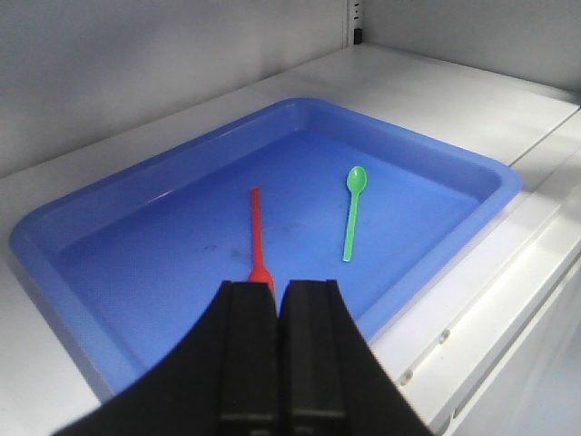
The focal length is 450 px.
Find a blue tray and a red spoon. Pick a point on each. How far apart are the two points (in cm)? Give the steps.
Blue tray: at (128, 256), depth ~ 34.6 cm
Red spoon: at (259, 270), depth ~ 31.6 cm
Difference across the image ~ 10.2 cm
Depth difference = 34.6 - 31.6 = 3.0 cm
Distance = sqrt(difference across the image**2 + depth difference**2) = sqrt(10.2**2 + 3.0**2) = 10.6 cm
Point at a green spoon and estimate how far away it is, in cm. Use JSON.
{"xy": [358, 176], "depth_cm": 40.2}
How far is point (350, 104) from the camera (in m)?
0.561
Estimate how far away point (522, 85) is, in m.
0.575
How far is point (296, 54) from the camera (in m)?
0.680
